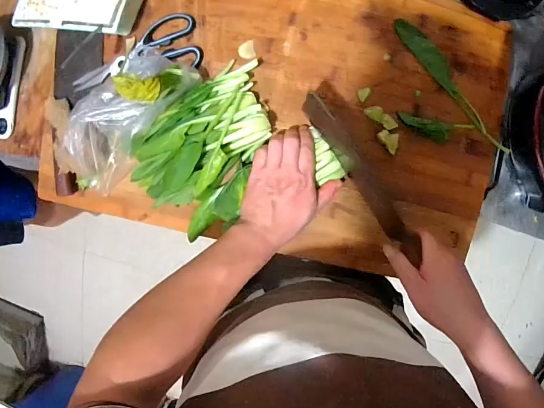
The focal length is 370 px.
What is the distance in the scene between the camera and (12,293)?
150.3 centimetres

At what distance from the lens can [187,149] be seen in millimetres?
423

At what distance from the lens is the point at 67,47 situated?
0.473 m

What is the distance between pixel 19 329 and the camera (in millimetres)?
1357

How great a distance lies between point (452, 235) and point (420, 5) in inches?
12.77

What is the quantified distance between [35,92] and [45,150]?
0.102 m

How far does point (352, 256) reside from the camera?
496mm

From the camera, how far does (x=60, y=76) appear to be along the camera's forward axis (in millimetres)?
482

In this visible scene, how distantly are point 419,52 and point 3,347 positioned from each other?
1.934 m

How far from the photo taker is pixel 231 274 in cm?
37.5

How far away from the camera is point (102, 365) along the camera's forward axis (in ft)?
0.912

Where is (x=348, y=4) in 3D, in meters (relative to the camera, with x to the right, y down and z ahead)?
(0.101, -0.273, 0.445)

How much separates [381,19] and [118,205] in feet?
1.489

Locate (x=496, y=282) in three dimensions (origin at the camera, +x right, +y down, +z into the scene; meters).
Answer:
(0.907, 0.301, 1.278)

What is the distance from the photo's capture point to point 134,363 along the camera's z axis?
11.05 inches

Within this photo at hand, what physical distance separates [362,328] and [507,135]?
36.5cm

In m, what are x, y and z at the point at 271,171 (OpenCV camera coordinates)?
(-0.001, -0.038, 0.429)

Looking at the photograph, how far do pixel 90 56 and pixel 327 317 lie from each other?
481 millimetres
